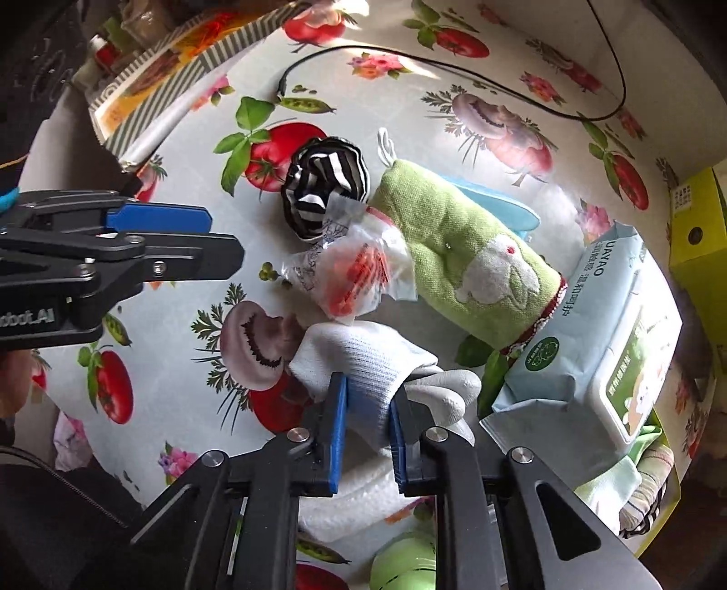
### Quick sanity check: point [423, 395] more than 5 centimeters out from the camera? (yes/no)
yes

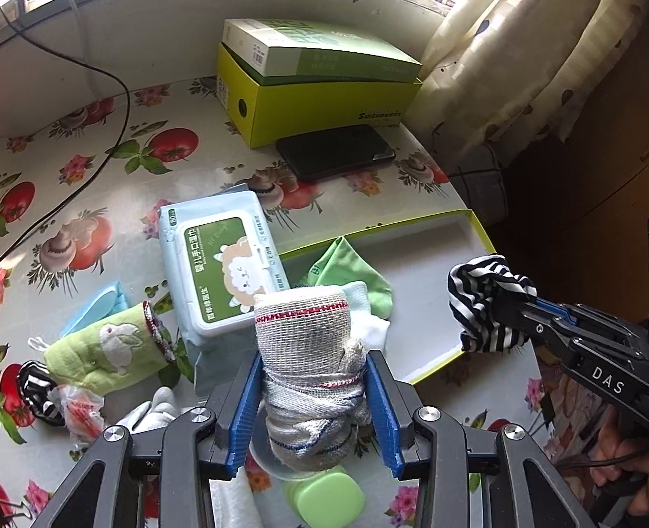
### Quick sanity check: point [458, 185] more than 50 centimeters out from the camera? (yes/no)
yes

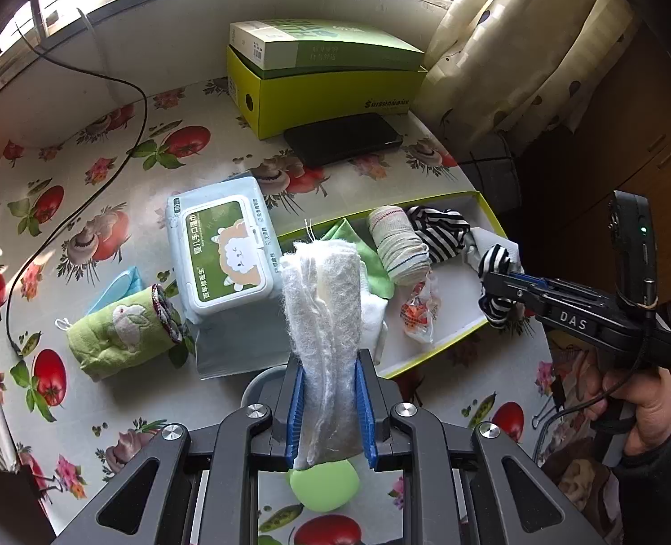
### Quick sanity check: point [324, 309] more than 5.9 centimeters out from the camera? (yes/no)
yes

